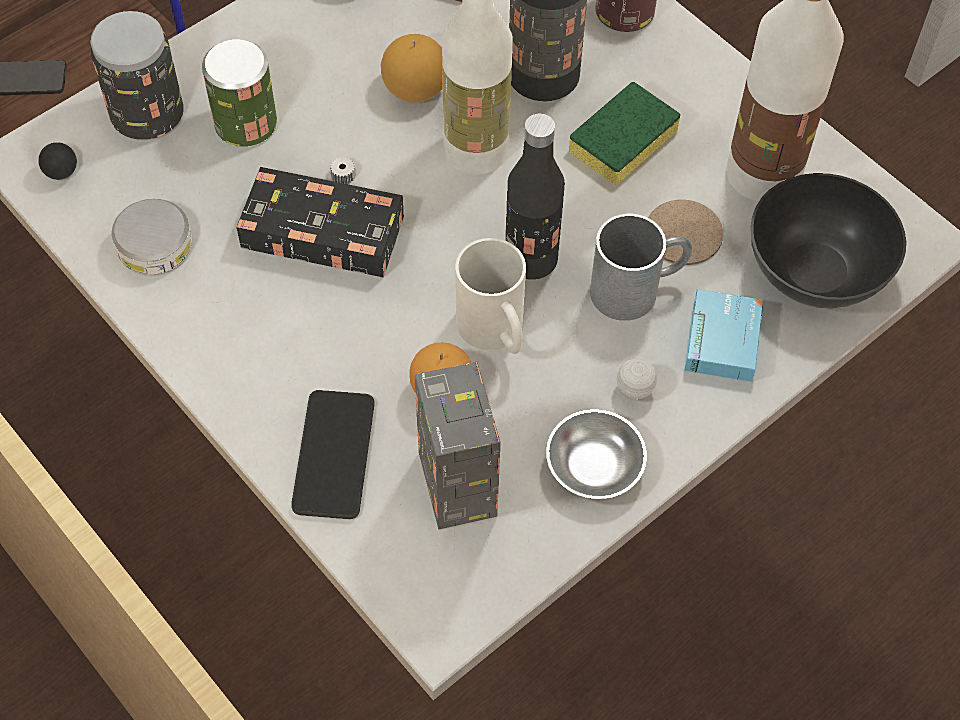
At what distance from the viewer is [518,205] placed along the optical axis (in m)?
1.623

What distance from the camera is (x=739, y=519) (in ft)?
8.105

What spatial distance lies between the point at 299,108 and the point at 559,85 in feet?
1.020

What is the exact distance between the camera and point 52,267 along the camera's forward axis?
270.6 centimetres

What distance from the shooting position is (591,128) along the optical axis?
1803mm

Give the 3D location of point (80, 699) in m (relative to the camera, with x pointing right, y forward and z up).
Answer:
(-0.594, 2.309, -0.505)

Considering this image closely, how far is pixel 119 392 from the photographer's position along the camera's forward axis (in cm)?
257.9

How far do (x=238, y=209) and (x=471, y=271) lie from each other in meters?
0.299

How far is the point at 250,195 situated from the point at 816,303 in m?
0.632

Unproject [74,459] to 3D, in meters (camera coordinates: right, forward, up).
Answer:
(-0.657, 2.514, -0.161)

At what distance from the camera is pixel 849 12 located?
9.946 feet

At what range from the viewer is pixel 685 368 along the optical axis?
1666 mm

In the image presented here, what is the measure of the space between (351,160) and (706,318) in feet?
1.478

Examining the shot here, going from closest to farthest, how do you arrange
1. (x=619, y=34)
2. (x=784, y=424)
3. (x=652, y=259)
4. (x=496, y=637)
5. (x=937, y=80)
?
1. (x=496, y=637)
2. (x=652, y=259)
3. (x=619, y=34)
4. (x=784, y=424)
5. (x=937, y=80)

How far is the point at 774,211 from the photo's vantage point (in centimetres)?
173.5

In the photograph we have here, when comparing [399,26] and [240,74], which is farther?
[399,26]

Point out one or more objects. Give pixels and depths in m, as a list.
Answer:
- coaster [689,226]: 1.764 m

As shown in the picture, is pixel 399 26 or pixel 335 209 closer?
pixel 335 209
